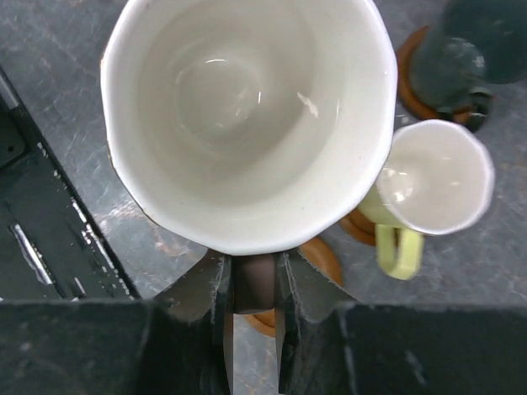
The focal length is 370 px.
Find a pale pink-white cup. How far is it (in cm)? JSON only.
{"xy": [242, 118], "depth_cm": 13.3}
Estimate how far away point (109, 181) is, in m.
0.381
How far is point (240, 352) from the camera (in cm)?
36.5
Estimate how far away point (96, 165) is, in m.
0.382
